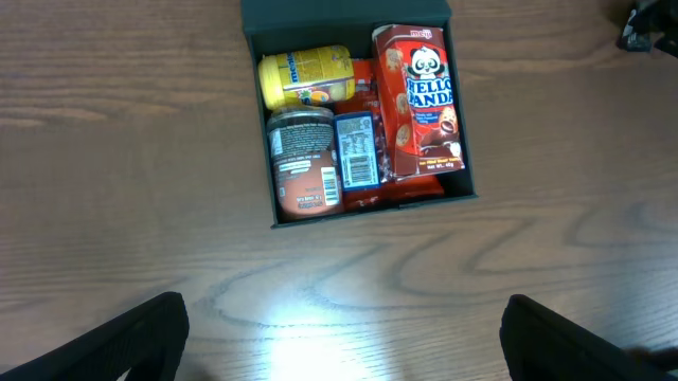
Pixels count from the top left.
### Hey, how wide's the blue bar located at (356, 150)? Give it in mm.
36 mm

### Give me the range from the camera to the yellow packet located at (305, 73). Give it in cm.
33 cm

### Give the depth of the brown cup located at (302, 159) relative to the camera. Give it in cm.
32 cm

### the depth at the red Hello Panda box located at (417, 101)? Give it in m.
0.32 m

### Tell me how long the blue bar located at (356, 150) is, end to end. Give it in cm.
7 cm

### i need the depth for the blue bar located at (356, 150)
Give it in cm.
34 cm

